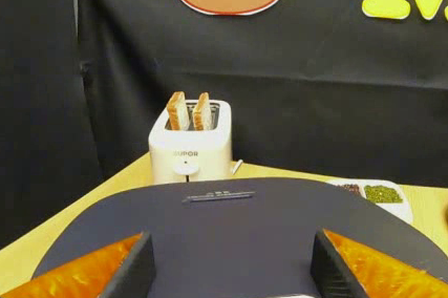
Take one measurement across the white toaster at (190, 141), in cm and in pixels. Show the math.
Physical span ~ 12.8 cm
Endpoints: (149, 144), (230, 139)
Span in the image = sqrt((230 - 149)**2 + (144 - 139)**2) = 81 px
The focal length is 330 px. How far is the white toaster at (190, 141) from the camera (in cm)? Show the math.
Depth = focal length * physical span / span in the image = 330 * 12.8 / 81 = 52.1 cm
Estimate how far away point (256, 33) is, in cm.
77.0
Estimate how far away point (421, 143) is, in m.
0.771
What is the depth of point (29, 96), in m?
0.777
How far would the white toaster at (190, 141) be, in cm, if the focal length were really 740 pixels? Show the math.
Depth = focal length * physical span / span in the image = 740 * 12.8 / 81 = 116.9 cm
